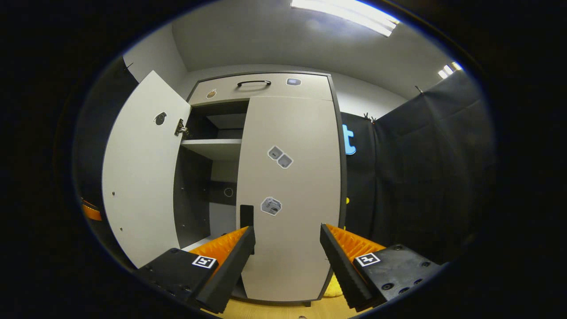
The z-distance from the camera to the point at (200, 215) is 19.7 inches.
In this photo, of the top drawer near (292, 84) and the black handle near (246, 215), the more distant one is the top drawer.
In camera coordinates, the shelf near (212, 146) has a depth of 16.3 inches.
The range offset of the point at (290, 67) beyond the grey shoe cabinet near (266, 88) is 40.2 inches.
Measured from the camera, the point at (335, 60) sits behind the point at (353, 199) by 12.6 inches.
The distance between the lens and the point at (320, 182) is 12.6 inches.
